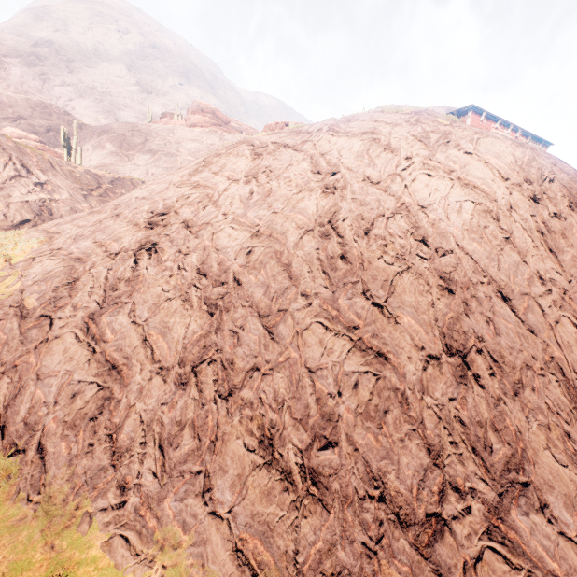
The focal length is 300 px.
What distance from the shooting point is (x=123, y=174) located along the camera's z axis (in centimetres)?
4336

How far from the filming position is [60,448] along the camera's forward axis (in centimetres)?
418

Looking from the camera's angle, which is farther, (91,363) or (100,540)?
(91,363)

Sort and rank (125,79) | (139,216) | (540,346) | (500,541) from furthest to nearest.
1. (125,79)
2. (139,216)
3. (540,346)
4. (500,541)

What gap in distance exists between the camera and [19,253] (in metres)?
7.63

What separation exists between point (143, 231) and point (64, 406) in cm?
424

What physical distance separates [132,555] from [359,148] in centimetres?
886

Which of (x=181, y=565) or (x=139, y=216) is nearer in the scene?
(x=181, y=565)

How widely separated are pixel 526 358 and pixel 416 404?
2.05 m

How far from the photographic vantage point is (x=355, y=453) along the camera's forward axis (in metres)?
4.00

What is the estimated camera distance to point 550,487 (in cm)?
383

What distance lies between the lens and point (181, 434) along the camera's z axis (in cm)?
417

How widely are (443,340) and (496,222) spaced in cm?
293

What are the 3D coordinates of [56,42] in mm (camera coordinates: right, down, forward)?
(-55355, -58700, 72771)

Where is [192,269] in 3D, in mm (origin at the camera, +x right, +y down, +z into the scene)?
(-1982, -395, 6223)

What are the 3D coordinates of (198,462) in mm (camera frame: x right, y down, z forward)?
(-1192, 2306, 3942)

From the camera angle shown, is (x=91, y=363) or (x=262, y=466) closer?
(x=262, y=466)

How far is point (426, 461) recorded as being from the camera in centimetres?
393

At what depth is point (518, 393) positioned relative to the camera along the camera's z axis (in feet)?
14.6

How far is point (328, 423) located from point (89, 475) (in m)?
3.22

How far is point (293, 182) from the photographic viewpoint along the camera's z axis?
781 cm

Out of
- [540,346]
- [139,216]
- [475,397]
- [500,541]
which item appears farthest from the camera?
[139,216]

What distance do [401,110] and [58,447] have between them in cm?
1125
